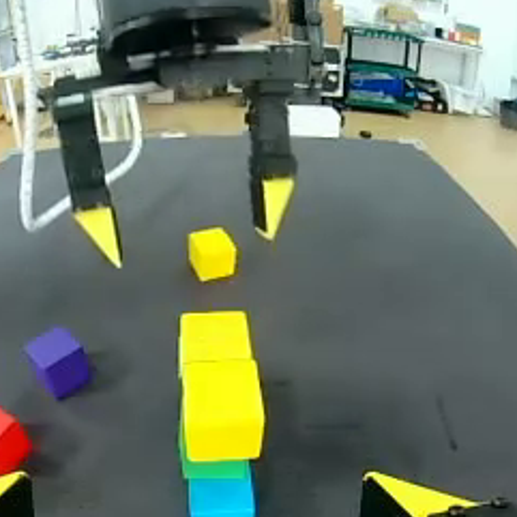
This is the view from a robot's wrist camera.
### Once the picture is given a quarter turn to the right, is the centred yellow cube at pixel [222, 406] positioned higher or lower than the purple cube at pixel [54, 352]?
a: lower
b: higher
a: lower

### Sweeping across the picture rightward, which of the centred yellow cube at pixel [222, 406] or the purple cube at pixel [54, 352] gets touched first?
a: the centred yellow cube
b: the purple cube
b: the purple cube

